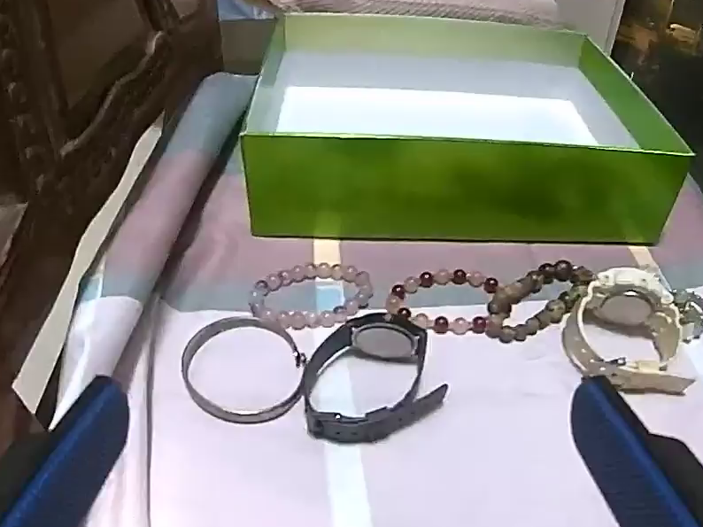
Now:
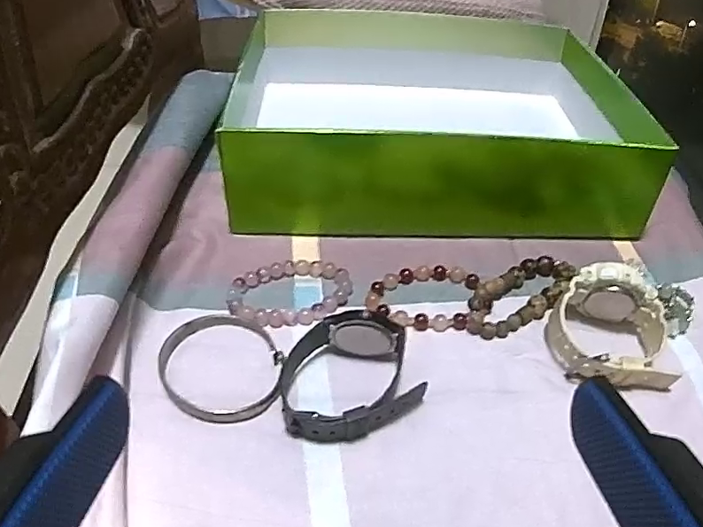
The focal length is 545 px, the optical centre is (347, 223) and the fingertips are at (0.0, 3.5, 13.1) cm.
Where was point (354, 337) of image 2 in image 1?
[376, 339]
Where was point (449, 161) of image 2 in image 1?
[467, 166]
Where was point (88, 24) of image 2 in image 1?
[110, 26]
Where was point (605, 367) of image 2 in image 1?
[621, 370]
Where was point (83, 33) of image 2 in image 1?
[106, 35]
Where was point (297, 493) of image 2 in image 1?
[318, 493]
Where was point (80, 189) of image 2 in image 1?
[104, 191]
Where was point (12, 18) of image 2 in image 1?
[38, 20]
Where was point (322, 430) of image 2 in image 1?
[344, 431]
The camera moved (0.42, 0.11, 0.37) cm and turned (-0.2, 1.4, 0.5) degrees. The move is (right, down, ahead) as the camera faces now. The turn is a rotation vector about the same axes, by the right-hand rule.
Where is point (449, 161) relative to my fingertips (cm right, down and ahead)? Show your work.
In image 1: (467, 166)
Lens distortion: small
Corrected for the turn = (467, 166) rotated by (0.2, -1.4, -0.5) degrees = (453, 163)
Parallax in x = 453 - 449 = 4 px, too small to triangulate
Depth ≈ 29.3 cm
Right of the camera = (x - centre x) * depth / focal length = (449 - 347) * 29.3 / 545 = 5.5 cm
Down from the camera = (y - centre y) * depth / focal length = (161 - 223) * 29.3 / 545 = -3.3 cm
From the fingertips = (right, down, depth) - fingertips = (5.5, -3.3, 29.3) - (0.0, 3.5, 13.1) = (5.5, -6.8, 16.2) cm
Would closing now pinch that exact spot? no
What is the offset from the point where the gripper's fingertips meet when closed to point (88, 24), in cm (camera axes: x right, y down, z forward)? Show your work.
In image 1: (110, 26)
Lens distortion: too large to triangulate
Depth ≈ 25.9 cm
Right of the camera ≈ -14.1 cm
Down from the camera ≈ -10.9 cm
From the fingertips = (right, down, depth) - fingertips = (-14.1, -10.9, 25.9) - (0.0, 3.5, 13.1) = (-14.1, -14.4, 12.8) cm
Would closing now pinch that exact spot? no
